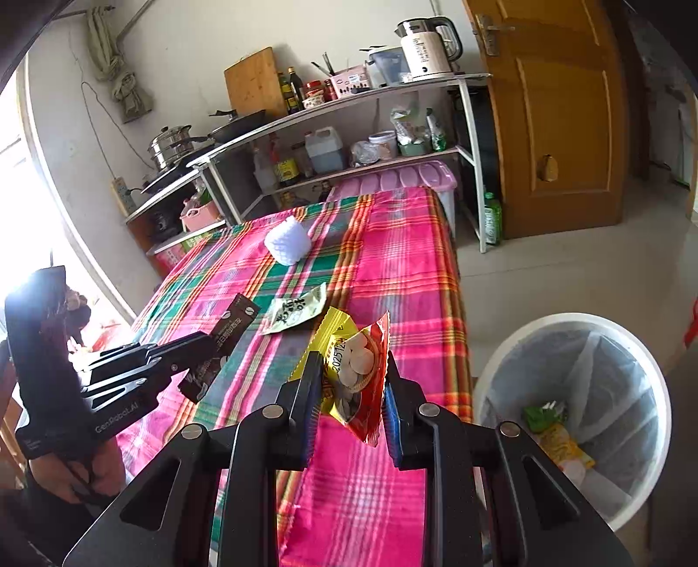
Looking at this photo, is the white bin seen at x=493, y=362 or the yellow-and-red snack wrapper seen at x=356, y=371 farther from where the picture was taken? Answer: the white bin
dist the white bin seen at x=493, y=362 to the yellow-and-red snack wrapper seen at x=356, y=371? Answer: 0.183 m
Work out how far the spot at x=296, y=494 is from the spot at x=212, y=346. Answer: 0.125 m
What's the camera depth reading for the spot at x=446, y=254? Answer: 0.305 m
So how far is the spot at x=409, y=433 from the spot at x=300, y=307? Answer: 0.238 m
